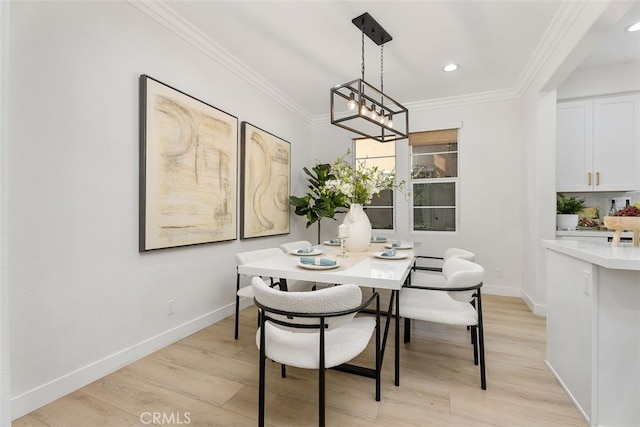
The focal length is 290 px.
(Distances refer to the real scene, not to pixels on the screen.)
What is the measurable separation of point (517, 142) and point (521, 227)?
1.15 m

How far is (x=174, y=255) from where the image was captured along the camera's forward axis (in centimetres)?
258

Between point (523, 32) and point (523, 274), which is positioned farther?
point (523, 274)

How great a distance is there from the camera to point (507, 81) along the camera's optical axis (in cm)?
373

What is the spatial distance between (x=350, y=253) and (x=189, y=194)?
1.52 m

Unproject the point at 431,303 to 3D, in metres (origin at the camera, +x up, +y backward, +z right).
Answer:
(-0.66, -2.16, 0.82)

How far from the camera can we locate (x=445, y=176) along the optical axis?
175 inches

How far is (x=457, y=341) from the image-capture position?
2588 millimetres

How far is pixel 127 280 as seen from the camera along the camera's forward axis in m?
2.19

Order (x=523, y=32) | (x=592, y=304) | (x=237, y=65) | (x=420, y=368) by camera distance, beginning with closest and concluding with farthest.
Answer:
(x=592, y=304) < (x=420, y=368) < (x=523, y=32) < (x=237, y=65)

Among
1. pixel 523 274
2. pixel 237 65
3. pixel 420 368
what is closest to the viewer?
pixel 420 368

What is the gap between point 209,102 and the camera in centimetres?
291

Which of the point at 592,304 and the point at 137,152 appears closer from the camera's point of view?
the point at 592,304

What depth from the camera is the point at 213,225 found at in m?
2.93

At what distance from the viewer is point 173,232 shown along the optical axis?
249 cm

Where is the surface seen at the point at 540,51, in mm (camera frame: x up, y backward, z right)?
(1623, -2947, 2209)

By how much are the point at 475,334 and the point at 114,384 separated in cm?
259

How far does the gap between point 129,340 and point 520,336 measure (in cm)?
330

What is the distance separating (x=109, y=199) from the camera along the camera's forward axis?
6.75ft

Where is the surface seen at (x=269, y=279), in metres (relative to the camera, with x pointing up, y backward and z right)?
(-0.69, -3.05, -0.52)

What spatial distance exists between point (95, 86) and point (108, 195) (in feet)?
2.40

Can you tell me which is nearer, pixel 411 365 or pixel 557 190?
pixel 411 365

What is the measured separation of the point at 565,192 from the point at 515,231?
0.74 metres
